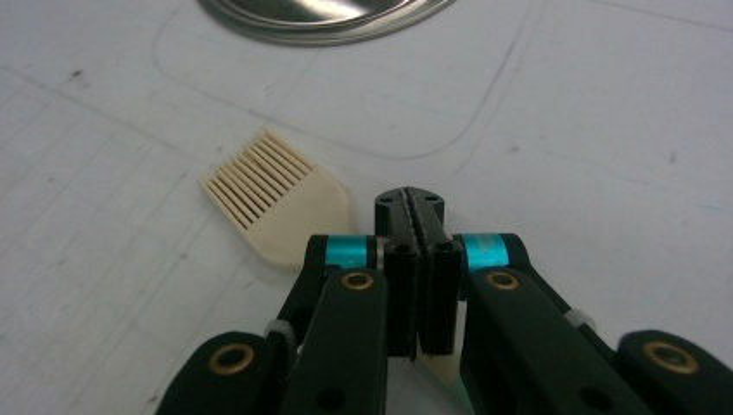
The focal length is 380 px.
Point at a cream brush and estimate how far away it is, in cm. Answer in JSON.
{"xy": [277, 203], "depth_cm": 12.3}
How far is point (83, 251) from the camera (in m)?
0.12
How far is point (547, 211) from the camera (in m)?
0.11
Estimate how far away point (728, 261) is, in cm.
10.1
